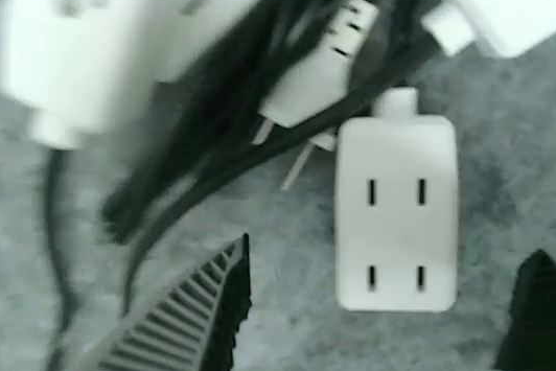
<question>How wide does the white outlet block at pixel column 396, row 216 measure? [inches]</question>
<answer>Looks like 1.2 inches.</answer>
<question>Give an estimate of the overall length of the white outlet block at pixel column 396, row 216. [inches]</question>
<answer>Roughly 2.3 inches.</answer>
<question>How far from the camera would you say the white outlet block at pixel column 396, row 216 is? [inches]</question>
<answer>Somewhere near 4.8 inches.</answer>
